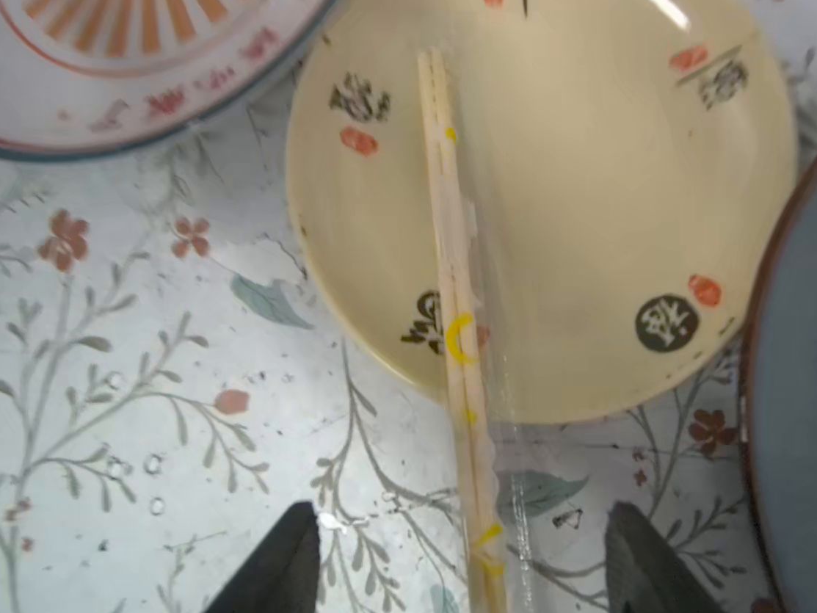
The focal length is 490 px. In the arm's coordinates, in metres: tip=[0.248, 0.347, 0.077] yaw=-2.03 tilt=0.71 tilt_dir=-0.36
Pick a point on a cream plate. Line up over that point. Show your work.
Cream plate: at (622, 84)
Where the gripper would land: (479, 479)
Offset right in the image ~ 0.047 m
Offset up in the image ~ 0.118 m
Image right, in the arm's axes = (cos(yaw), sin(yaw)) = (cos(-2.03), sin(-2.03)) = (-0.443, -0.896)
Image up, in the arm's axes = (-sin(yaw), cos(yaw)) = (0.896, -0.443)
Move = offset right * image right + offset up * image up = 0.047 * (-0.443, -0.896) + 0.118 * (0.896, -0.443) = (0.085, -0.094) m
Target = tip + move = (0.248, 0.347) + (0.085, -0.094) = (0.333, 0.253) m
Distance to move = sqrt(0.085**2 + (-0.094)**2) = 0.127 m
Lined up before the move (within 0.02 m)? 0.127 >= 0.02, so no
